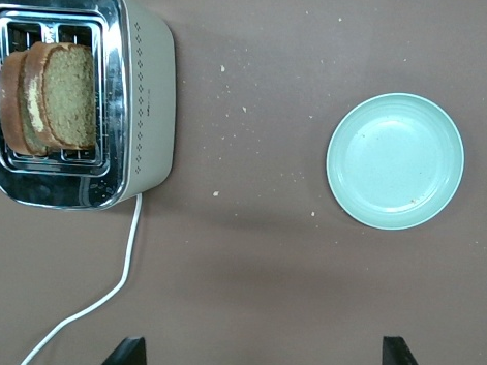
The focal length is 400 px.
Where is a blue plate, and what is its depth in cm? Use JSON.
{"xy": [396, 150], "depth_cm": 58.9}
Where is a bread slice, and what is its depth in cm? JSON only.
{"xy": [58, 80], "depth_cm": 38.7}
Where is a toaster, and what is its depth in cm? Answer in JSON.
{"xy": [50, 2], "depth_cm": 39.6}
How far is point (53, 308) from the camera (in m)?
0.654
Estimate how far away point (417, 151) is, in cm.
58.8
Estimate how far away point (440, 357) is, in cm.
65.4
